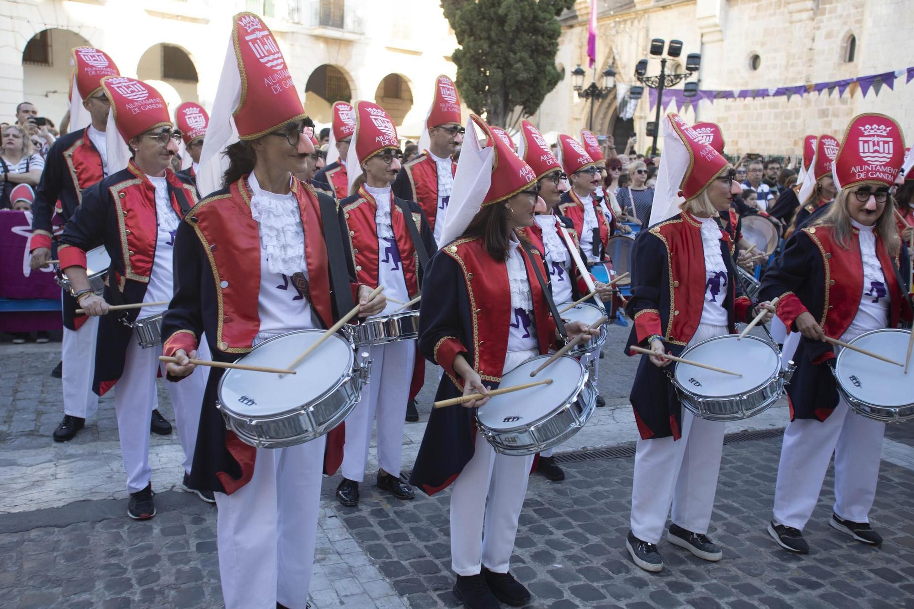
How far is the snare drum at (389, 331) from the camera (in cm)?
460.5
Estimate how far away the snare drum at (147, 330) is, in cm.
427.0
